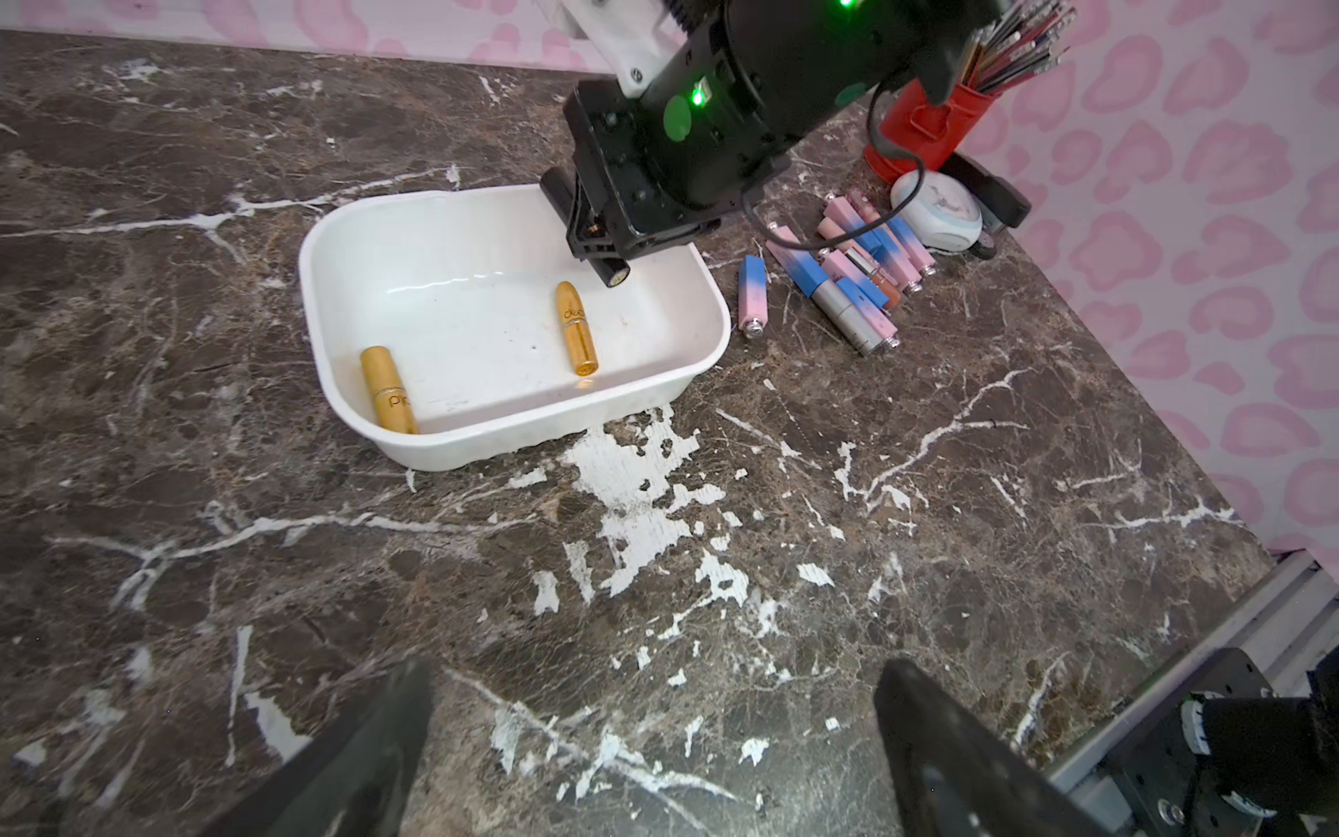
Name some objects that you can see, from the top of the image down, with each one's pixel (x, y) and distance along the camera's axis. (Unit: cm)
red pencil holder: [932, 132]; 54.1 cm
pink and blue tube: [879, 243]; 49.8 cm
pink and blue tube: [918, 255]; 50.9 cm
white plastic tray: [459, 287]; 35.1 cm
pink and blue tube: [752, 300]; 40.7 cm
pink and blue tube: [886, 330]; 43.5 cm

